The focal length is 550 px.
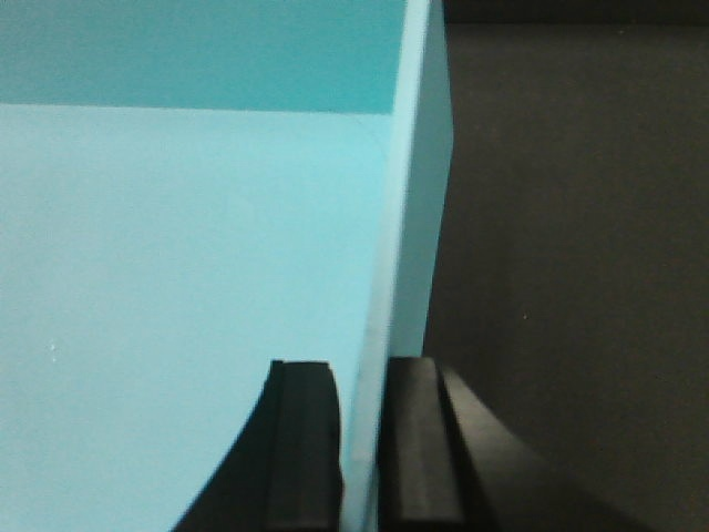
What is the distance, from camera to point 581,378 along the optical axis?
1.522 feet

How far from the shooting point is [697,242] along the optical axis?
52.6 centimetres

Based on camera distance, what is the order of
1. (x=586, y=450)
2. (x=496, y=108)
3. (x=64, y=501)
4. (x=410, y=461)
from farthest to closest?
(x=496, y=108)
(x=586, y=450)
(x=64, y=501)
(x=410, y=461)

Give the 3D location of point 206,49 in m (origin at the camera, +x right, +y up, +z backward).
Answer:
(-0.063, 0.086, -0.236)

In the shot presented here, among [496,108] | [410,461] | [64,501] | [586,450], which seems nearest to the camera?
[410,461]

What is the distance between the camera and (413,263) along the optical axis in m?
0.16

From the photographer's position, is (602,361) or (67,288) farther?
(602,361)

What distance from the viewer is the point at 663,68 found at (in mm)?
688

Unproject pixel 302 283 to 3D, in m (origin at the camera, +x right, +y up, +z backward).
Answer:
(-0.021, -0.014, -0.230)

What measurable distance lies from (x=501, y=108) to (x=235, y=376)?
0.57 m

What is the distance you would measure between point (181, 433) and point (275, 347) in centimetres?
5.0

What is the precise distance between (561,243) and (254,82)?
0.41m

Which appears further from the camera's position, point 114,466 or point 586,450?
point 586,450

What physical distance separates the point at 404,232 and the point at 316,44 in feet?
0.40

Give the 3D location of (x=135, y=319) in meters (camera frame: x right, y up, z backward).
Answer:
(-0.089, -0.028, -0.225)

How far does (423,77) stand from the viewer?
13.8cm

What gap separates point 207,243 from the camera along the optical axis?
227mm

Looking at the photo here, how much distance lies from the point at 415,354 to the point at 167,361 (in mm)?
107

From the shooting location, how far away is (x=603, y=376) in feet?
1.51

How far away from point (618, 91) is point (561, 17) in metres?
0.14

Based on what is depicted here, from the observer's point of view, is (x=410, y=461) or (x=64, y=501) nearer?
(x=410, y=461)

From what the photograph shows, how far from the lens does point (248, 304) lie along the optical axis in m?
0.23

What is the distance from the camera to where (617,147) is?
0.62 metres
